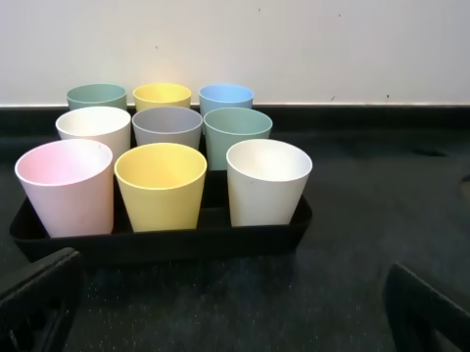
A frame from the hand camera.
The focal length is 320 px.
Relative to the jaws, the side-to-side position of the tray located at (156, 243) is 6.1cm to the left.
The camera is separated from the tray located at (156, 243) by 26.8cm.
